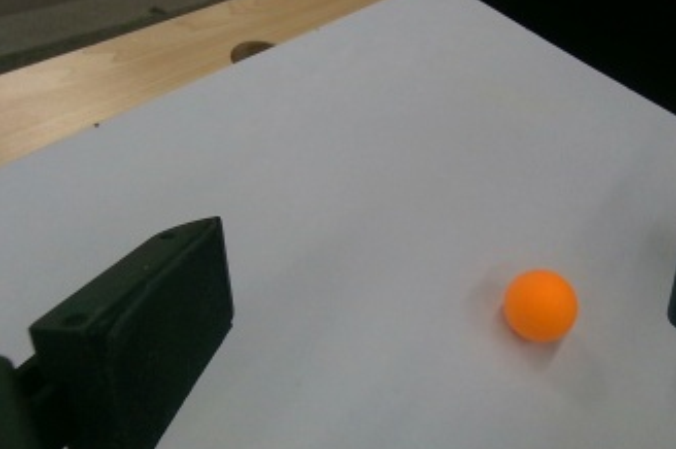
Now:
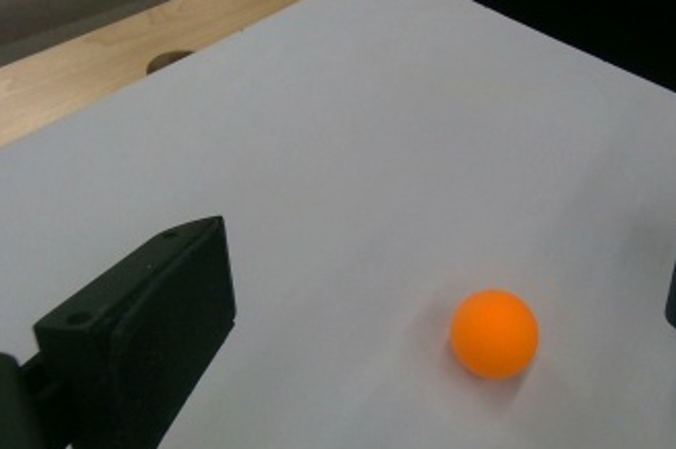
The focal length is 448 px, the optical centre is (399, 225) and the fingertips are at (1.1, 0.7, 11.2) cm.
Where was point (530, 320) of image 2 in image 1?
[572, 294]
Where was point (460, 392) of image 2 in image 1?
[508, 351]
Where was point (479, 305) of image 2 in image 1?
[529, 281]
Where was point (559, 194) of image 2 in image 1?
[589, 199]
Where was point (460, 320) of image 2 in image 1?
[513, 292]
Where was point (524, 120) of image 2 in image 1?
[560, 134]
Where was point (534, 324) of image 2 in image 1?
[575, 298]
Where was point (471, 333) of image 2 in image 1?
[523, 302]
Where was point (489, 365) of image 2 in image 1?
[536, 330]
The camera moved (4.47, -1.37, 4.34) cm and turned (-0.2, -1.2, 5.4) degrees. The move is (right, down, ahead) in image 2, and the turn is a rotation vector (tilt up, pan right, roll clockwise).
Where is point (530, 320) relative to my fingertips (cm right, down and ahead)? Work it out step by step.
Match in image 1: (572, 294)
Lens distortion: small
Corrected for the turn = (572, 294) rotated by (0.2, 1.2, -5.4) degrees = (588, 276)
Shift in x = 588 - 530 = 58 px
Pixels from centre = 588 - 399 = 189 px
Depth = (focal length · move right - pixels from centre · move ahead) / shift = (448 · 4.47 - 189 · 4.34) / 58 = (2002.56 - 820.26) / 58 = 1182.3 / 58 = 20.4 cm
Right of the camera = (x - centre x) · depth / focal length = (530 - 399) · 20.4 / 448 = 6.0 cm
Down from the camera = (y - centre y) · depth / focal length = (320 - 225) · 20.4 / 448 = 4.3 cm
Offset = (right, down, depth) - fingertips = (6.0, 4.3, 20.4) - (1.1, 0.7, 11.2) = (4.9, 3.6, 9.2) cm
If I closed now, would that point be between the fingertips? no
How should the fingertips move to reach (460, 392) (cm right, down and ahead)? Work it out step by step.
Match in image 1: (508, 351)
Lens distortion: small
Corrected for the turn = (508, 351) rotated by (0.2, 1.2, -5.4) degrees = (529, 339)
Shift in x = 529 - 460 = 69 px
Pixels from centre = 529 - 399 = 130 px
Depth = (focal length · move right - pixels from centre · move ahead) / shift = (448 · 4.47 - 130 · 4.34) / 69 = (2002.56 - 564.2) / 69 = 1438.36 / 69 = 20.8 cm
Right of the camera = (x - centre x) · depth / focal length = (460 - 399) · 20.8 / 448 = 2.8 cm
Down from the camera = (y - centre y) · depth / focal length = (392 - 225) · 20.8 / 448 = 7.8 cm
Offset = (right, down, depth) - fingertips = (2.8, 7.8, 20.8) - (1.1, 0.7, 11.2) = (1.7, 7.1, 9.6) cm
If I closed now, would that point be between the fingertips? no
